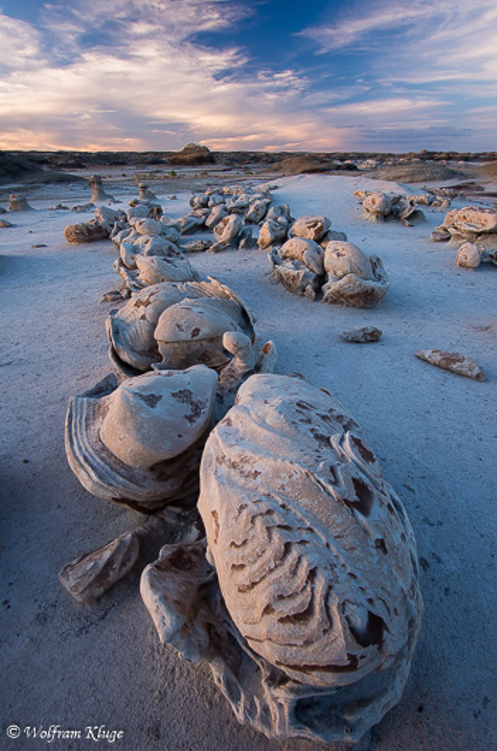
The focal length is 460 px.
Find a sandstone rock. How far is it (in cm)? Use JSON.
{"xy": [295, 568], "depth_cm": 94.4}
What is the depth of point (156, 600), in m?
1.034
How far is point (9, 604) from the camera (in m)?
1.334
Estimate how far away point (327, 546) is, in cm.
96.0
